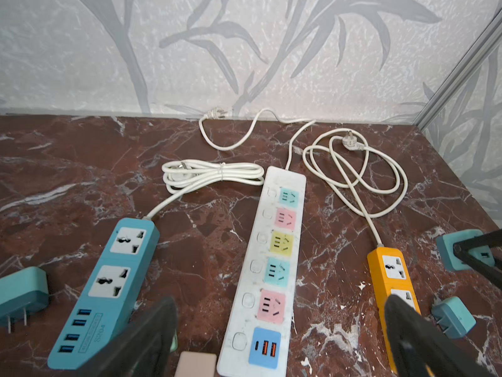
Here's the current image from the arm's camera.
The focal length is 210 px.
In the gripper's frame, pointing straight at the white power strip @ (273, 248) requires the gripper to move down.
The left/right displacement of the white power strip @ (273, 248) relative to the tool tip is 0.7 centimeters left.
